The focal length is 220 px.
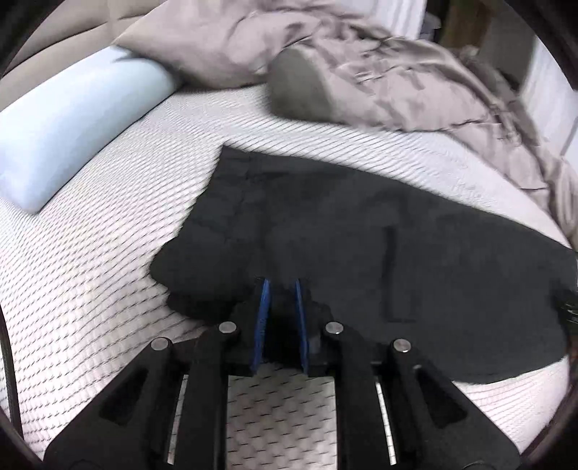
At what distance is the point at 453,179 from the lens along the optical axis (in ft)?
0.938

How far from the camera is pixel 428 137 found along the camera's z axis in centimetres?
37.0

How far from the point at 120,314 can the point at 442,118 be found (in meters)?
0.642

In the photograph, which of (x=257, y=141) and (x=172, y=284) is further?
(x=257, y=141)

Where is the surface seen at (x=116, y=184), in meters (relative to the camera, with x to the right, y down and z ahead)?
(-0.158, -0.045, 0.169)

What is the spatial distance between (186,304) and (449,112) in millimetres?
634

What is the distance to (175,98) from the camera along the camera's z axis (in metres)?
0.327

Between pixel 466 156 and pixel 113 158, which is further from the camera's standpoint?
pixel 466 156

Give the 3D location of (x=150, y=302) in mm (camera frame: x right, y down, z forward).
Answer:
(-77, 42, 111)

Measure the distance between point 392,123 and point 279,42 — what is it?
270 millimetres

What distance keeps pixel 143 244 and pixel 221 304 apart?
0.238 feet

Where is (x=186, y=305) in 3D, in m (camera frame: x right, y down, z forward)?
(-0.053, 0.042, 0.113)

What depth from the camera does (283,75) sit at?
303 mm

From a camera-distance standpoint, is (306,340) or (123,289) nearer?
(306,340)

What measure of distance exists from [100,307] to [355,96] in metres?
0.417

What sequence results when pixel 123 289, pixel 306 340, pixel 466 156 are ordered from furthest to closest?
1. pixel 466 156
2. pixel 123 289
3. pixel 306 340

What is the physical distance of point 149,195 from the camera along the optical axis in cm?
16.5

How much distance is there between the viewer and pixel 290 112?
31.3 centimetres

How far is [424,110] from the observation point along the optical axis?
1.181 feet

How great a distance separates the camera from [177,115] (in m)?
0.274

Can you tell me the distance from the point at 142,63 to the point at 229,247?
0.433m

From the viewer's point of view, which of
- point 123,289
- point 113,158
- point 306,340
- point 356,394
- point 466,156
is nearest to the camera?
point 356,394

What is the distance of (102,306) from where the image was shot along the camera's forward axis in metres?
0.099
